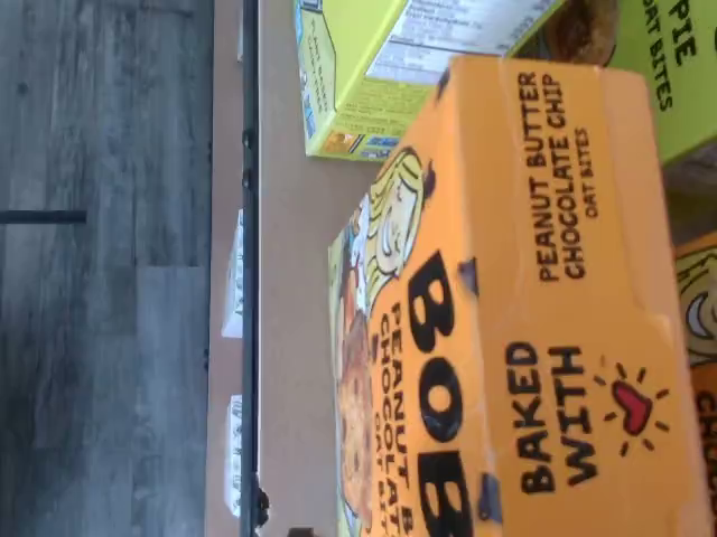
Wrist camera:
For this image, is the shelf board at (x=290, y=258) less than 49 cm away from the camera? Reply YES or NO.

YES

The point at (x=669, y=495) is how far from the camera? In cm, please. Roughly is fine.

Maybe 13 cm.

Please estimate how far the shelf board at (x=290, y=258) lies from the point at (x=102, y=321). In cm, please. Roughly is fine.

Close to 74 cm.

